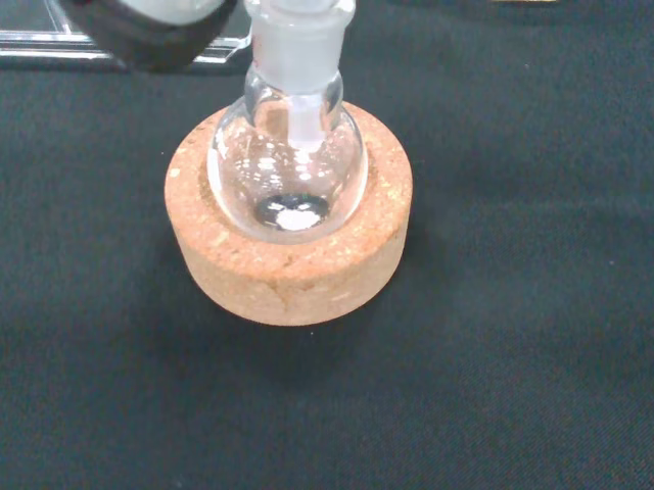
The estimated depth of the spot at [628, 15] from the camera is 0.294 m.
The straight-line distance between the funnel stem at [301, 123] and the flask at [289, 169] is 0.015 m.
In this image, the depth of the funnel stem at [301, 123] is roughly 0.170 m.
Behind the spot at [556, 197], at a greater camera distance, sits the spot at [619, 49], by 0.049 m.
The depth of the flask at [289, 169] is 0.178 m.
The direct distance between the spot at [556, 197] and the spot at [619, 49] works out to 0.097 m.
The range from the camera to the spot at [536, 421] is 0.182 m.
